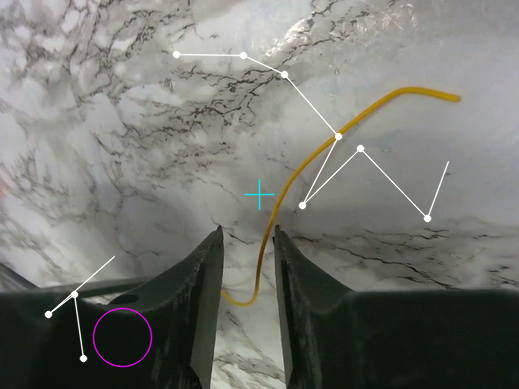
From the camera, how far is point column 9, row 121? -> 30.4 cm
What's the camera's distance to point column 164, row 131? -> 18.1 cm
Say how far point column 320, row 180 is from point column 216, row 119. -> 6.0 cm
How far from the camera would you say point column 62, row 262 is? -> 37.8 cm
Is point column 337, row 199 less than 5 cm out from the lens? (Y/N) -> N
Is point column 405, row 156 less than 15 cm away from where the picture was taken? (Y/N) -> Y
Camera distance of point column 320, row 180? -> 13.6 cm
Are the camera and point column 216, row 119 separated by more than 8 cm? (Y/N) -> Y
